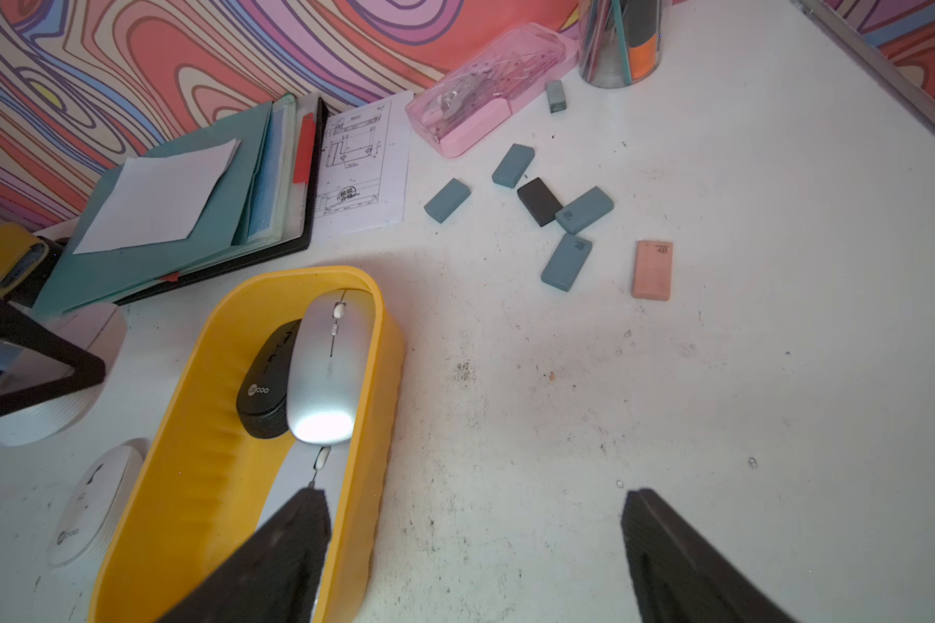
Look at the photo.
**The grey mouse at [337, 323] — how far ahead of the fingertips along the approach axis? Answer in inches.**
6.6 inches in the pointing direction.

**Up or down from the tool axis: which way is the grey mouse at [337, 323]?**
Move down.

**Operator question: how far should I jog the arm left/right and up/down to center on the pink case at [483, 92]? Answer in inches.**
About 0.1 inches left and 4.7 inches up.

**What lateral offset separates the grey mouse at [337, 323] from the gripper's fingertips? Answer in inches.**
Estimate: 4.4 inches left.

